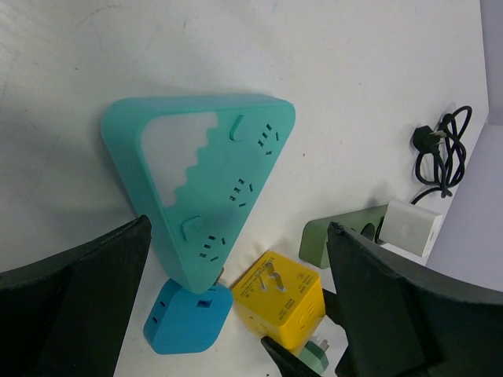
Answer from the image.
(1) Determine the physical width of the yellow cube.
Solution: 3.3 inches.
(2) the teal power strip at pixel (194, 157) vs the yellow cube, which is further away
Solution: The yellow cube.
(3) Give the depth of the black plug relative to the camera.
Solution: 17.9 inches.
